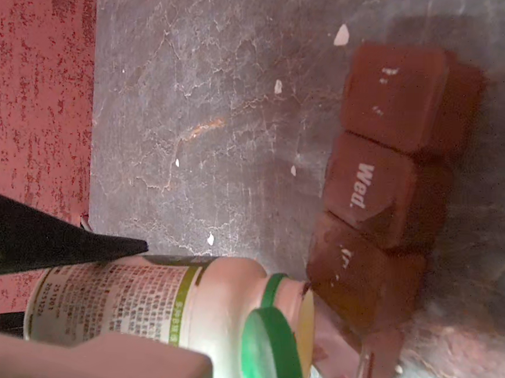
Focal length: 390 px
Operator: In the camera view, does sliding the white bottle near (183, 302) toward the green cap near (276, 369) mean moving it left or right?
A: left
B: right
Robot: B
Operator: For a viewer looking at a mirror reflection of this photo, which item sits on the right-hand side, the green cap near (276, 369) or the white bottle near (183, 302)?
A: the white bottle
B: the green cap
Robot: A
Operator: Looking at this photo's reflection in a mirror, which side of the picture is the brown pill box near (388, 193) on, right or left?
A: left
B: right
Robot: A
